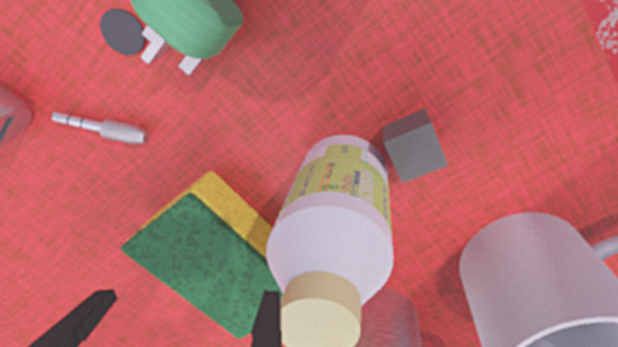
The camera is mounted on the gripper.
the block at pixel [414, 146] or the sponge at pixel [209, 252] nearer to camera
The block

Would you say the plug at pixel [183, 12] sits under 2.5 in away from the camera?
No

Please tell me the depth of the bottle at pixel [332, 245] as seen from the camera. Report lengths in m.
0.132 m

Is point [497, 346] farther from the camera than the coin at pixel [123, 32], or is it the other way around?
The coin at pixel [123, 32]

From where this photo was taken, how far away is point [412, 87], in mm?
192 mm

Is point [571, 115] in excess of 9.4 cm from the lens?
Yes

